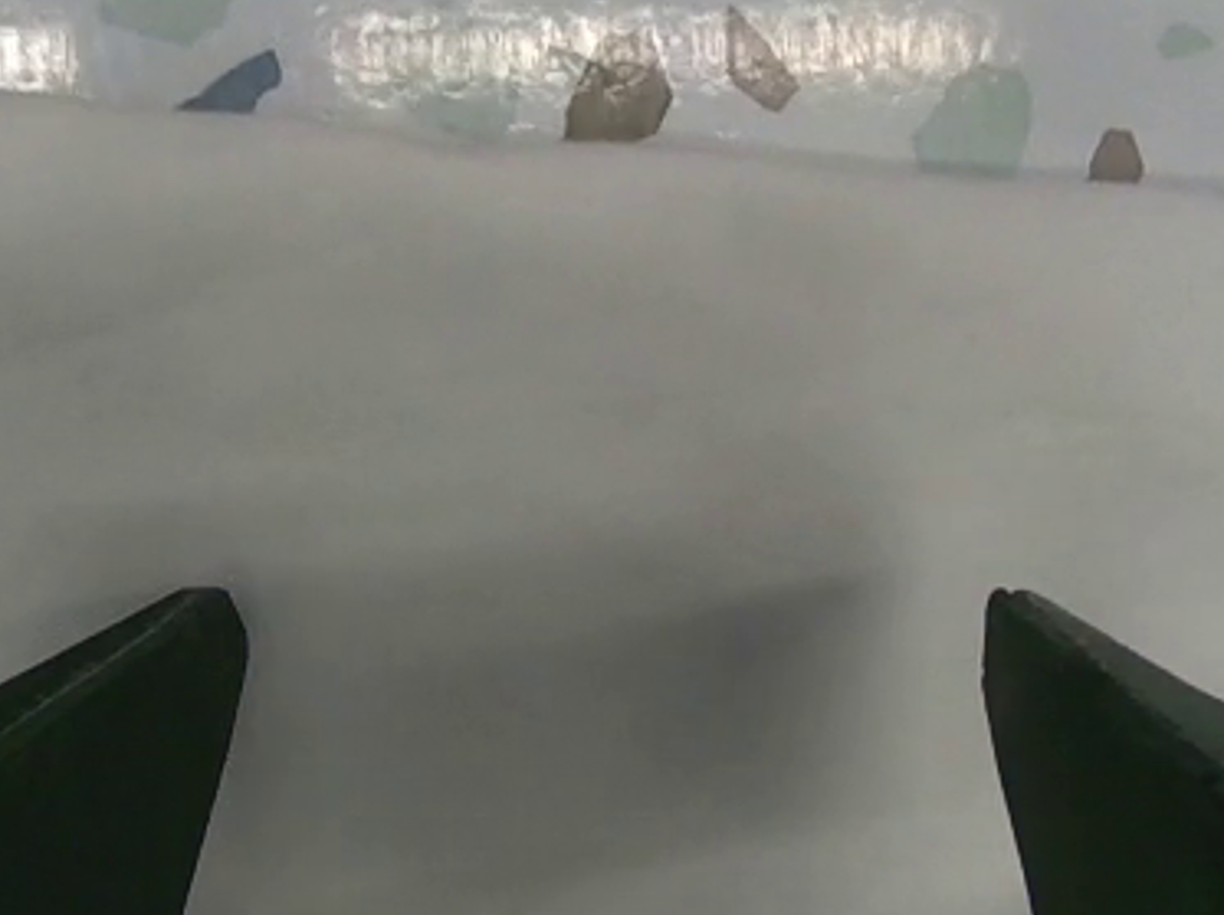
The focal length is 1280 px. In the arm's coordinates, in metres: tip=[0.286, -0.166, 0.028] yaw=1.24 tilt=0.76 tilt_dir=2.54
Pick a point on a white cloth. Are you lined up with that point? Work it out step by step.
White cloth: at (608, 480)
Spot straight below the gripper: (578, 582)
Gap right in the image ≈ 0.004 m
Gap up in the image ≈ 0.013 m
Image right, in the arm's axes = (cos(yaw), sin(yaw)) = (cos(1.24), sin(1.24)) = (0.325, 0.946)
Image up, in the arm's axes = (-sin(yaw), cos(yaw)) = (-0.946, 0.325)
Move = gap right · image right + gap up · image up = 0.004 · (0.325, 0.946) + 0.013 · (-0.946, 0.325) = (-0.011, 0.008) m
Target = tip + move = (0.286, -0.166) + (-0.011, 0.008) = (0.275, -0.158) m
Length of the move = √((-0.011)² + 0.008²) = 0.014 m
Lined up (within 0.02 m)? 0.014 < 0.02, so yes
